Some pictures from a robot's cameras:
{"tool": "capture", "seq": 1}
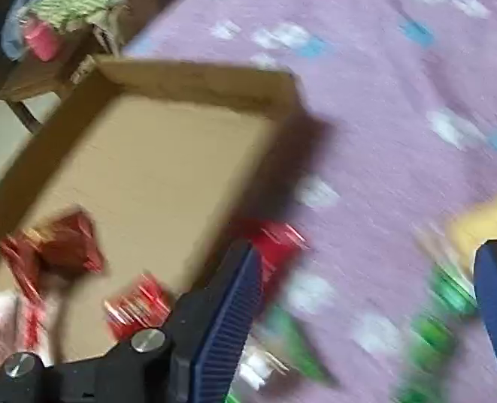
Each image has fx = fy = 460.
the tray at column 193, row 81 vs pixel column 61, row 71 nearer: tray at column 193, row 81
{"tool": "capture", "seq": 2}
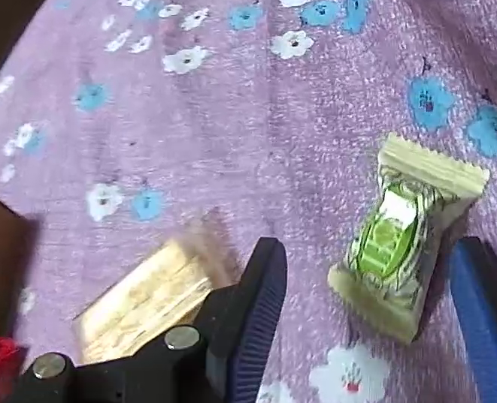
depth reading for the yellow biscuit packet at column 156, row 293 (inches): 7.1
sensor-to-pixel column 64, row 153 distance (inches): 11.5
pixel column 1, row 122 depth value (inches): 15.6
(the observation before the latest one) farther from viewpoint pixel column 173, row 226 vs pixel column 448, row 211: pixel column 173, row 226
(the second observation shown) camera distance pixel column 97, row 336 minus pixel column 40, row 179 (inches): -4.4
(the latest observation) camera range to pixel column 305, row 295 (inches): 6.0
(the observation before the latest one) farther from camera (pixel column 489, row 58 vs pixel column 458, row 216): pixel column 489, row 58
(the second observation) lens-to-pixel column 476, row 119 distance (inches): 4.8
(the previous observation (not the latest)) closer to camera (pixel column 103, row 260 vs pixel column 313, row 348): pixel column 313, row 348
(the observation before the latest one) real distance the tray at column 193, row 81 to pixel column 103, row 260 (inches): 5.4
